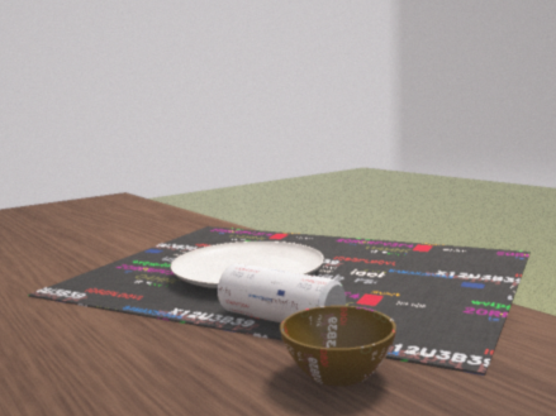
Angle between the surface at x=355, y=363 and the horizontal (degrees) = 68
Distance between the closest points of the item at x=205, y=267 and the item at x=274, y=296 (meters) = 0.01
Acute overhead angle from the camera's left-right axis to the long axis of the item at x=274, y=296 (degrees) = 35
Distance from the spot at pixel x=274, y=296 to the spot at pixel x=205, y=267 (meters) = 0.24
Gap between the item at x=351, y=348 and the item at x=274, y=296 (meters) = 0.02
